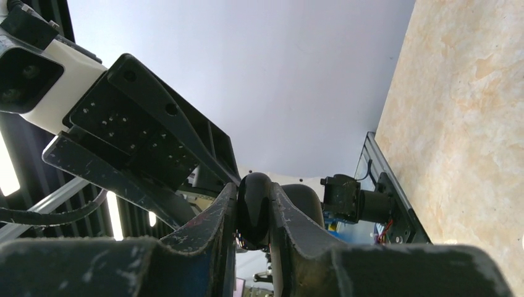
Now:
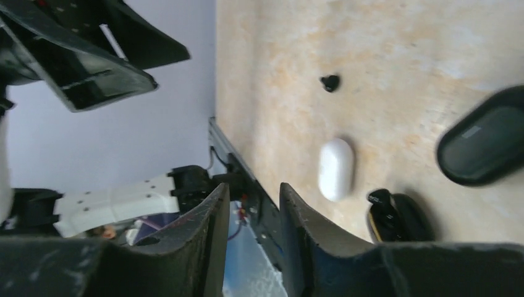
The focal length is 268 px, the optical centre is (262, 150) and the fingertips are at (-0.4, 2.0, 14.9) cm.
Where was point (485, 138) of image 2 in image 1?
out of view
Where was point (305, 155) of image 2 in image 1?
[501, 199]
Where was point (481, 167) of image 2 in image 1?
out of view
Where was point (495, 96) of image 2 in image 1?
out of view
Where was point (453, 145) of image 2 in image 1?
out of view
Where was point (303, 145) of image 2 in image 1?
[501, 186]
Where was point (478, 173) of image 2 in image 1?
out of view
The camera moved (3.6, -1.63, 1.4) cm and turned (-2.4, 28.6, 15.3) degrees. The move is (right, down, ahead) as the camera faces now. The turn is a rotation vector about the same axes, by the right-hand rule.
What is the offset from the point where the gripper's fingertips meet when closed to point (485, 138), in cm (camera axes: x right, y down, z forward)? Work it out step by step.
Same point in image 1: out of view, so can't triangulate
Depth by eye ≈ 14.2 cm
Right of the camera ≈ 12.0 cm
Down from the camera ≈ -0.6 cm
From the fingertips = (right, down, depth) - fingertips = (12.0, -0.6, 14.2) - (-0.4, 2.0, 14.9) = (12.4, -2.6, -0.7) cm
Between the fingers? no
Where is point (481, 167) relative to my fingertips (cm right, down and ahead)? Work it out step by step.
Same point in image 1: out of view, so can't triangulate
Depth by eye ≈ 14.6 cm
Right of the camera ≈ 12.1 cm
Down from the camera ≈ 1.0 cm
From the fingertips = (right, down, depth) - fingertips = (12.1, 1.0, 14.6) - (-0.4, 2.0, 14.9) = (12.5, -1.0, -0.3) cm
Between the fingers? no
